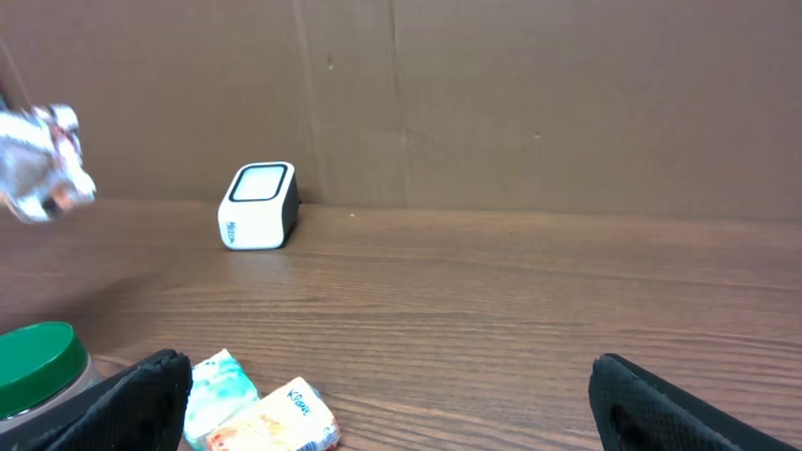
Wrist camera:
How much more forward travel do the fingers need to be level with the teal packet in mm? Number only.
141
The teal packet: left or right of the hand?
left
How far should the fingers shift up or down, in the wrist frame, to be in line with the teal packet in mm? Number only. Count up as positive.
-161
